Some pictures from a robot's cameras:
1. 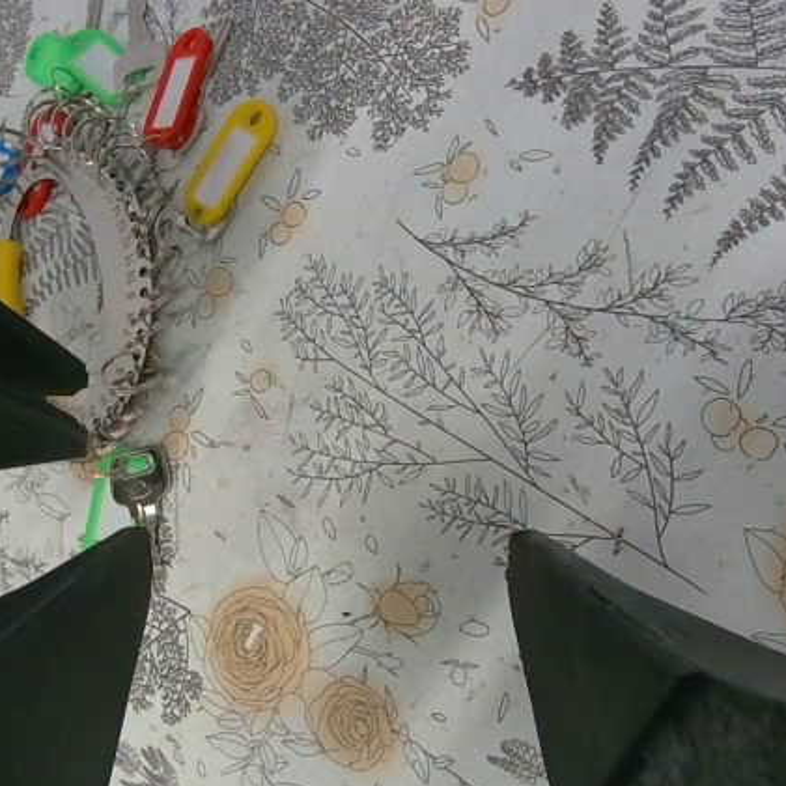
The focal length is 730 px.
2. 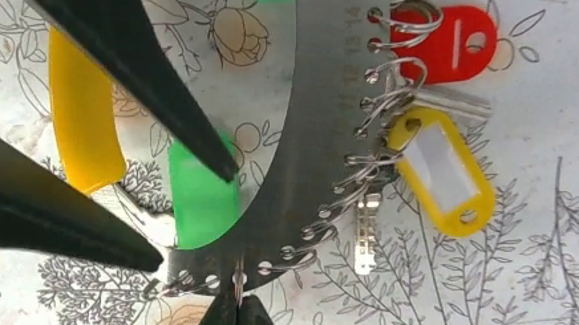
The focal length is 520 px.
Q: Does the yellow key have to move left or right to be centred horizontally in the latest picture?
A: left
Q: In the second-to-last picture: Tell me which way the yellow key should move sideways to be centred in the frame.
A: right
